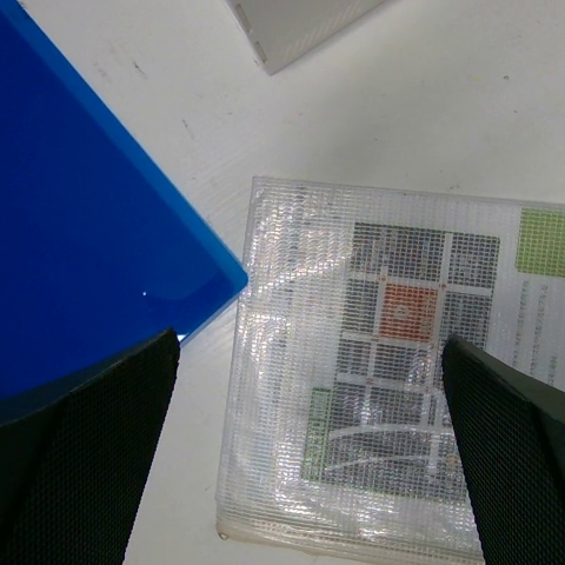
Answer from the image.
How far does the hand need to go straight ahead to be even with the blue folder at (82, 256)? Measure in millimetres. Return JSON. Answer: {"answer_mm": 134}
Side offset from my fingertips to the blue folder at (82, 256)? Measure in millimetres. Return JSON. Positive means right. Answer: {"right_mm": -164}
